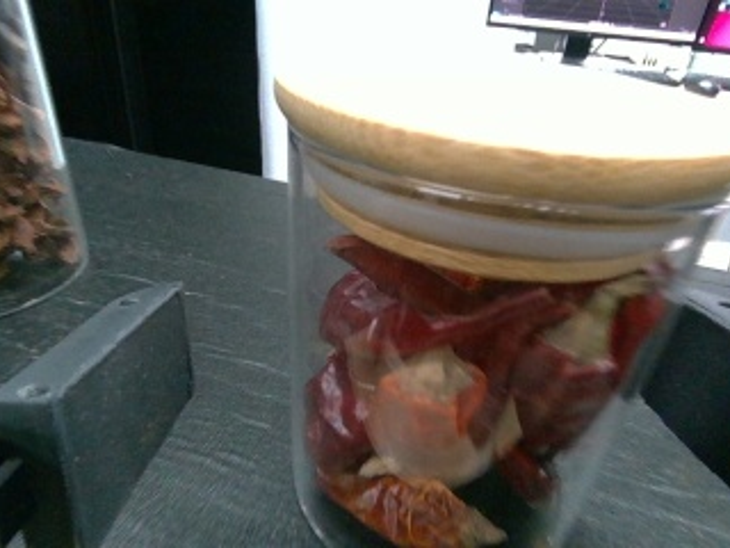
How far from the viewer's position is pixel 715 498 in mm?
114

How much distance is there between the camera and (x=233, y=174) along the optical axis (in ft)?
0.847

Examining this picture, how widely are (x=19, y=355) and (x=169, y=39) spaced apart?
138.2 cm

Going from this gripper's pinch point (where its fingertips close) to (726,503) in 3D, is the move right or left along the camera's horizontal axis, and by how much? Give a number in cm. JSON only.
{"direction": "right", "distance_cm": 7.2}

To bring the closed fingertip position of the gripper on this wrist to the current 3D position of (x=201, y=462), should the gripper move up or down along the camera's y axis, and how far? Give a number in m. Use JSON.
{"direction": "down", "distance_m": 0.035}

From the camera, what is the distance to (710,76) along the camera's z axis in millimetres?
1340

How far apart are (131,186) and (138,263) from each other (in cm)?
7.4

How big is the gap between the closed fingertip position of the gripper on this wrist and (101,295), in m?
0.105

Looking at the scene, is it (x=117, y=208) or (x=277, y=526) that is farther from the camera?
(x=117, y=208)

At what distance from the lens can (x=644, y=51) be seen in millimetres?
1443

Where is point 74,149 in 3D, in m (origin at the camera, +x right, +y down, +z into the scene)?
(-0.159, -0.068, 0.272)

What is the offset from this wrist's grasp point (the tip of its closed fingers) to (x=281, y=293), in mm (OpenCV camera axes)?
(-39, 0, 58)

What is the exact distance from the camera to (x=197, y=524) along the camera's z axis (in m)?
0.099

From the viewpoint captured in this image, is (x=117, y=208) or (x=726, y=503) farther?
(x=117, y=208)

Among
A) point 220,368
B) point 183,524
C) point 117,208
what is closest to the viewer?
point 183,524

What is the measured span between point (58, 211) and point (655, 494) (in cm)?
18.1

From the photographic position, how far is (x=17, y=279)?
5.76 inches

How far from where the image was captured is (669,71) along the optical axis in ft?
4.534

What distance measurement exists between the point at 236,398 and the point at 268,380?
0.034 ft

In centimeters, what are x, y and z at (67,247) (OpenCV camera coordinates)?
(-9.5, -0.8, 15.9)

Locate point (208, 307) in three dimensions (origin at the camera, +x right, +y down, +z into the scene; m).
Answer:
(-0.050, 0.011, 0.160)

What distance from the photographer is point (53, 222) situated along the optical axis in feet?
0.496

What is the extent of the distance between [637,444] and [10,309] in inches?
7.06

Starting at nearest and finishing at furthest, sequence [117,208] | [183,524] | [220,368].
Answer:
1. [183,524]
2. [220,368]
3. [117,208]

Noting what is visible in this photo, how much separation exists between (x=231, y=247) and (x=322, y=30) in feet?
5.378

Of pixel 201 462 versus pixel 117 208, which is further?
pixel 117 208

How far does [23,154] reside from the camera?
0.452 feet
